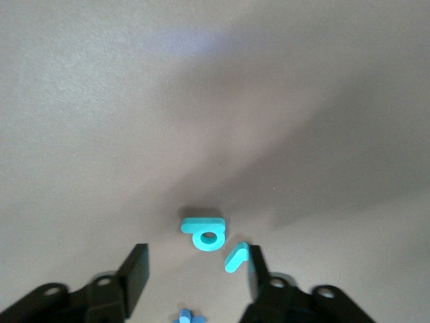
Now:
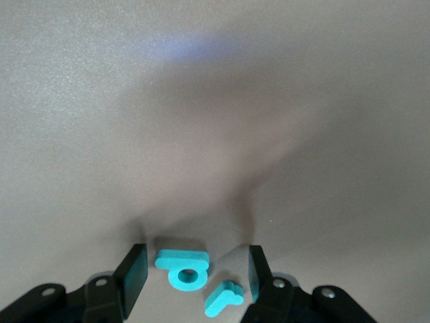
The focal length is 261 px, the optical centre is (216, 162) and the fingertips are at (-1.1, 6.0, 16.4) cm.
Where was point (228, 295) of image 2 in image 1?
[243, 253]
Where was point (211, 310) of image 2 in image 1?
[230, 266]
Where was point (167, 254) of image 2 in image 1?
[190, 220]
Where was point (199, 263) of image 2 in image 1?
[217, 227]
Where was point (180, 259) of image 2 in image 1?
[201, 224]
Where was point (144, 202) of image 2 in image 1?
[169, 179]
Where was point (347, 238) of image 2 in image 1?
[346, 202]
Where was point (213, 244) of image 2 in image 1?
[228, 211]
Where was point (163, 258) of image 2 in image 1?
[187, 224]
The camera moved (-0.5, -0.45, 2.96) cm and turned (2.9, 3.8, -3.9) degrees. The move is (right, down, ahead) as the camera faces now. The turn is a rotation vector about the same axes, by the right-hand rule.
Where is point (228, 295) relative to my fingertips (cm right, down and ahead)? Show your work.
In image 1: (243, 253)
Lens distortion: small
With the camera's turn undone = (243, 253) rotated by (-2.9, -3.8, 3.9) degrees = (219, 269)
Disparity in y = 269 - 295 = -26 px
Pixels from centre = 269 - 162 = 107 px
Depth = (focal length * move down - pixels from centre * move ahead) / disparity = (261 * (-0.45) - 107 * 2.96) / (-26) = (-117.45 - 316.72) / (-26) = -434.17 / (-26) = 16.7 cm
Right of the camera = (x - centre x) * depth / focal length = (228 - 216) * 16.7 / 261 = 0.8 cm
Down from the camera = (y - centre y) * depth / focal length = (295 - 162) * 16.7 / 261 = 8.5 cm
Offset = (right, down, depth) - fingertips = (0.8, 8.5, 16.7) - (-1.1, 6.0, 16.4) = (1.9, 2.5, 0.3) cm
Between the fingers? no
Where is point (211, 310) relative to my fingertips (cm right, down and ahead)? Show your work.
In image 1: (230, 266)
Lens distortion: small
With the camera's turn undone = (230, 266) rotated by (-2.9, -3.8, 3.9) degrees = (205, 282)
Disparity in y = 282 - 310 = -28 px
Pixels from centre = 282 - 162 = 120 px
Depth = (focal length * move down - pixels from centre * move ahead) / disparity = (261 * (-0.45) - 120 * 2.96) / (-28) = (-117.45 - 355.2) / (-28) = -472.65 / (-28) = 16.9 cm
Right of the camera = (x - centre x) * depth / focal length = (211 - 216) * 16.9 / 261 = -0.3 cm
Down from the camera = (y - centre y) * depth / focal length = (310 - 162) * 16.9 / 261 = 9.6 cm
Offset = (right, down, depth) - fingertips = (-0.3, 9.6, 16.9) - (-1.1, 6.0, 16.4) = (0.8, 3.6, 0.5) cm
Between the fingers? no
